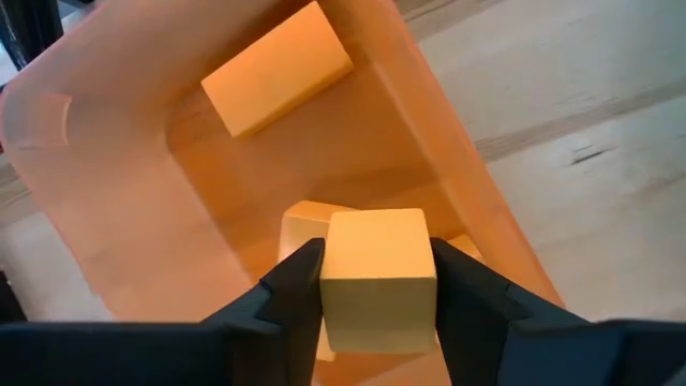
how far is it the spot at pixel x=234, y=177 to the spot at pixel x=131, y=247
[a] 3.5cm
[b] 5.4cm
b
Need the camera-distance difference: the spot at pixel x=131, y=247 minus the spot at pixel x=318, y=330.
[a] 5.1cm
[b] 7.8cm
a
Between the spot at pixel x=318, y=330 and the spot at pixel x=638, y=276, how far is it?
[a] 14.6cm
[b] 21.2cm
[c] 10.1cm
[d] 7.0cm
a
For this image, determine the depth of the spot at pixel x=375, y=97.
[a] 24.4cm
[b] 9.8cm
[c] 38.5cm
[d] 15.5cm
d
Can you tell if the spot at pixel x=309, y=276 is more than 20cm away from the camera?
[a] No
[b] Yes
a
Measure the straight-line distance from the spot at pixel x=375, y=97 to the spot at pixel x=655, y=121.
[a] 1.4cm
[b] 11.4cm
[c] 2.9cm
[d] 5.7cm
b
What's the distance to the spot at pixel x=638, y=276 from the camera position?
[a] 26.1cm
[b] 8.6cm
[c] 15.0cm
c
